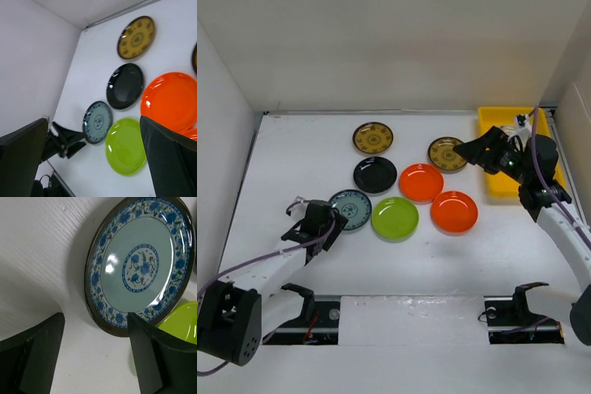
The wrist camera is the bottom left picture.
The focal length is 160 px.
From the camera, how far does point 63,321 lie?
0.152m

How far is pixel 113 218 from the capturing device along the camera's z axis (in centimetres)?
13.1

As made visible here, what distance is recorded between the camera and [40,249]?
12.2cm

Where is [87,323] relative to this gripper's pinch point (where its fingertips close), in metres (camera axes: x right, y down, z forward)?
(-0.008, 0.012, 0.019)

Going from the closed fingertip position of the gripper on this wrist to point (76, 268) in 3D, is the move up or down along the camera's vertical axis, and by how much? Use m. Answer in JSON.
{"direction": "up", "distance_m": 0.042}

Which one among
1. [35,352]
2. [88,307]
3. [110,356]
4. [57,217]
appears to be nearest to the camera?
[35,352]

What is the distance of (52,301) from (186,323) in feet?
0.756

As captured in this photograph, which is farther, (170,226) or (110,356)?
(110,356)

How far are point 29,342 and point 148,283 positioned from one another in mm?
150

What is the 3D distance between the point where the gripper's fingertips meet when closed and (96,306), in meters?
0.011

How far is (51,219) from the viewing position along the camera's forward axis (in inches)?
4.68

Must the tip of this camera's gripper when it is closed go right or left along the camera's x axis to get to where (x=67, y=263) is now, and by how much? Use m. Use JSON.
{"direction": "left", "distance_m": 0.023}

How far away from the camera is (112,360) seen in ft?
0.694

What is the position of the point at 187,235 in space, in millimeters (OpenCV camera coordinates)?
(102, -69, 182)

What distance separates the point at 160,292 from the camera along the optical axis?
8.18 inches

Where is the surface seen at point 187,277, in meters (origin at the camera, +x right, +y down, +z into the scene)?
(0.115, -0.023, 0.204)

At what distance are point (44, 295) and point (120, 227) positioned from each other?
0.090 m

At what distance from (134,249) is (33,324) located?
0.120 metres

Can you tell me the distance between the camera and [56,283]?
0.137 metres

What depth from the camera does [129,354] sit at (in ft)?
0.741

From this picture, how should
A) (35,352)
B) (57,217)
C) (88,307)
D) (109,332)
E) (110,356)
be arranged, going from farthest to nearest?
(110,356) > (109,332) > (88,307) > (57,217) > (35,352)

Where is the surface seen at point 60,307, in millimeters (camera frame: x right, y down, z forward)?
(-35, 11, 147)

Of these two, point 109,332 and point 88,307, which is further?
point 109,332

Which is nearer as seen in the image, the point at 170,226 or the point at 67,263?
the point at 67,263

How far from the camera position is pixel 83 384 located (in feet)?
0.657

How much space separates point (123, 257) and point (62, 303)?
0.245 feet

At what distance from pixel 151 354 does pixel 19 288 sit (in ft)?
0.342
